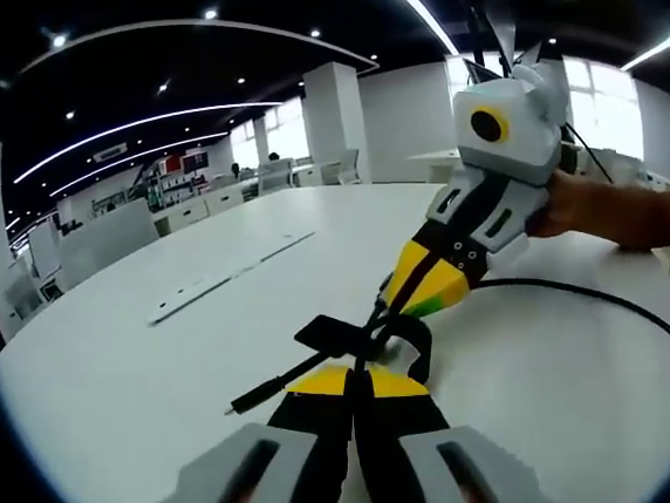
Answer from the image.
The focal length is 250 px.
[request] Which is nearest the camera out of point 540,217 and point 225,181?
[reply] Point 540,217.
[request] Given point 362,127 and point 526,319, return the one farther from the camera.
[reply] Point 362,127.
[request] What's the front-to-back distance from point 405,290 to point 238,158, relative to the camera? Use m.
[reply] 5.61 m.
